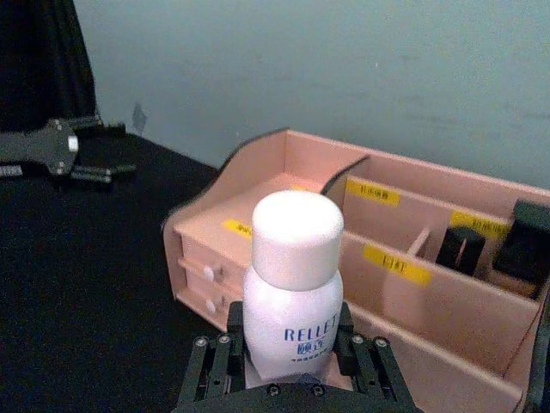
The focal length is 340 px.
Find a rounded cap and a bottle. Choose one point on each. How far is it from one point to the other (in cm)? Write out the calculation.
Rounded cap: at (296, 224), depth ≈ 11.3 cm
Bottle: at (293, 280), depth ≈ 11.8 cm
Offset in the image plane ≈ 2.0 cm
Depth offset = 11.8 − 11.3 = 0.5 cm
Distance = √(offset in the image plane² + depth offset²) = √(2.0² + 0.5²) = 2.1 cm
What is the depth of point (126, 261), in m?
0.396
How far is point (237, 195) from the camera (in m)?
0.365
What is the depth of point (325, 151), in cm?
38.0
